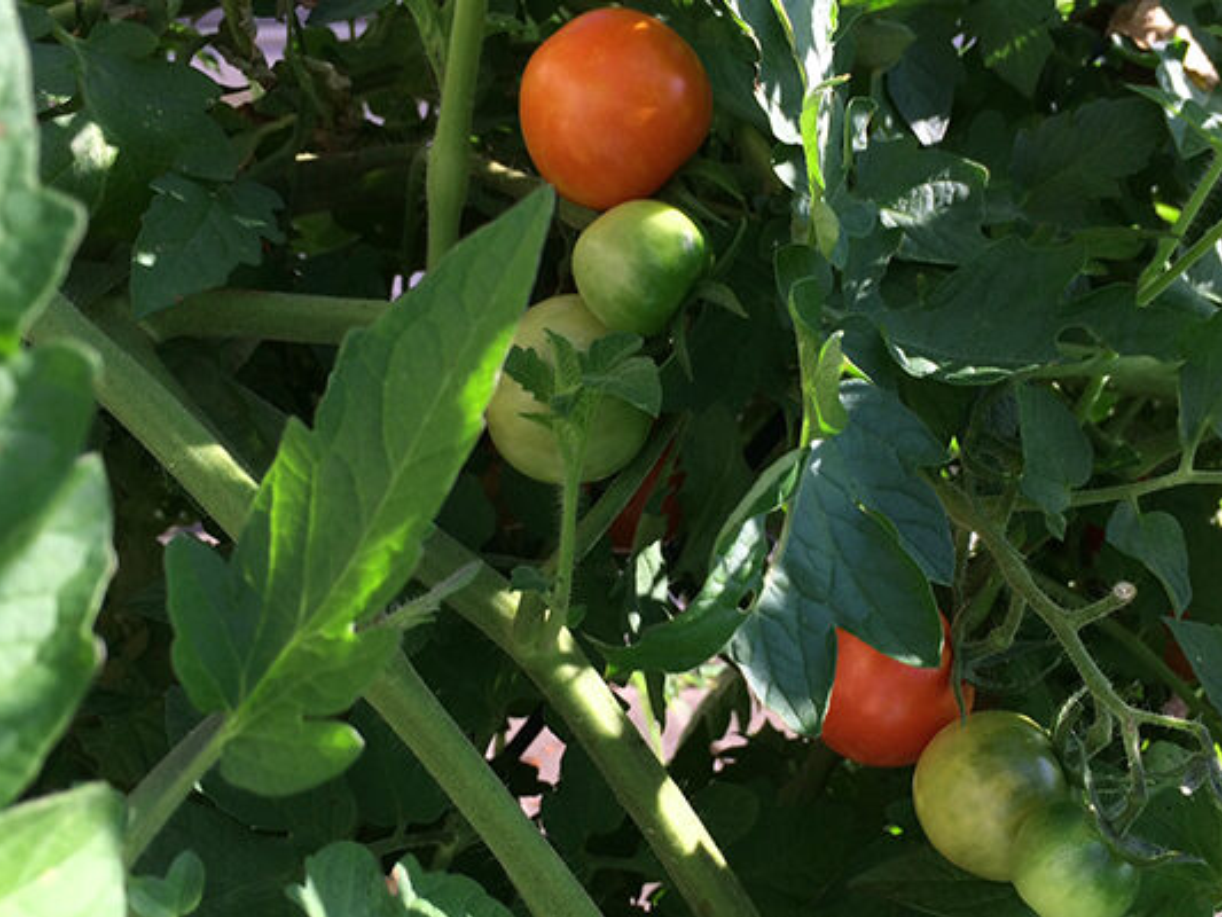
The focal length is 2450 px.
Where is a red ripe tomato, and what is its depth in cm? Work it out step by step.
Pixel: (888, 704)
Opposite edges: (819, 732), (970, 686)
Apparent size = sqrt((970 - 819)^2 + (732 - 686)^2) = 158 px
True size ≈ 4.7 cm
Distance from the camera = focal length * true size / apparent size = 2450 * 4.7 / 158 = 72.9 cm
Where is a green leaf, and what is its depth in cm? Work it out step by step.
Pixel: (349, 514)
Opposite edges: (221, 766), (537, 193)
Apparent size = sqrt((537 - 221)^2 + (766 - 193)^2) = 654 px
True size ≈ 13.7 cm
Distance from the camera = focal length * true size / apparent size = 2450 * 13.7 / 654 = 51.3 cm
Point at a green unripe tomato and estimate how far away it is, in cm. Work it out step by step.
Pixel: (539, 439)
Opposite edges: (542, 301), (585, 482)
Apparent size = sqrt((585 - 542)^2 + (482 - 301)^2) = 186 px
True size ≈ 5.1 cm
Distance from the camera = focal length * true size / apparent size = 2450 * 5.1 / 186 = 67.2 cm
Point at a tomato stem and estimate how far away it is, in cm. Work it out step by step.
Pixel: (1067, 636)
Opposite edges: (941, 482), (1211, 759)
Apparent size = sqrt((1211 - 941)^2 + (759 - 482)^2) = 387 px
True size ≈ 10.9 cm
Distance from the camera = focal length * true size / apparent size = 2450 * 10.9 / 387 = 69.0 cm
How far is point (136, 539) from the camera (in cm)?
82.6
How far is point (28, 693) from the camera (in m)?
0.45
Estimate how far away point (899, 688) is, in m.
0.72
